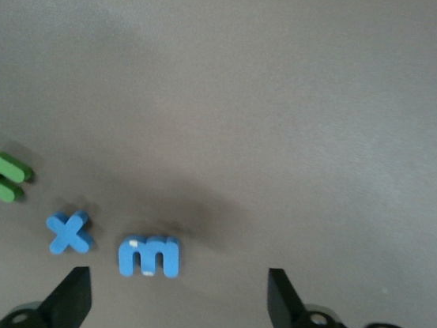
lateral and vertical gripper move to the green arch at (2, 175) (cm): left by 11; up by 6
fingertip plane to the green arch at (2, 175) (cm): 2
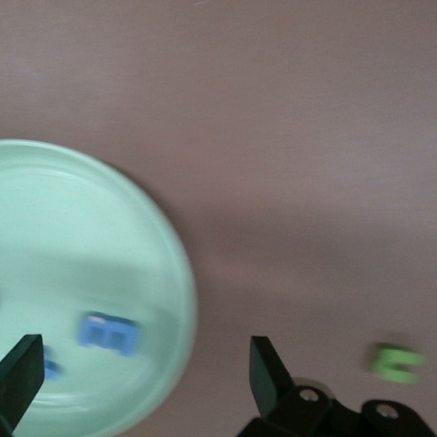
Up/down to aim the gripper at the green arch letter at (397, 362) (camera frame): down
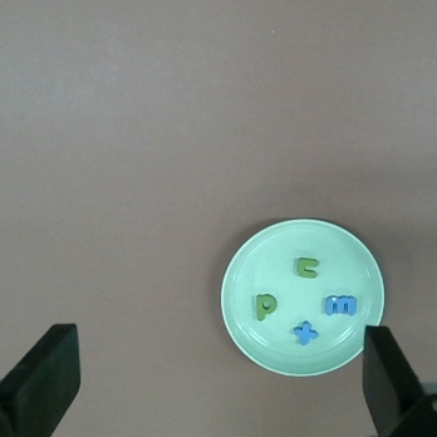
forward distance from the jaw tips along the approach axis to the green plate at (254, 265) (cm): 44
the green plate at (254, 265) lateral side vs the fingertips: right
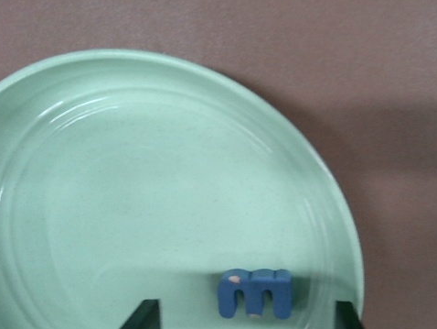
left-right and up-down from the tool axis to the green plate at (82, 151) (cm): left by 8; up by 8
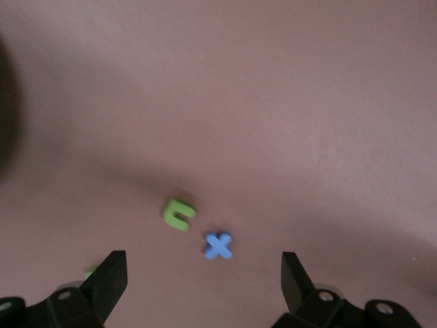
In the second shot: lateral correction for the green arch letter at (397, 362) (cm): right by 17
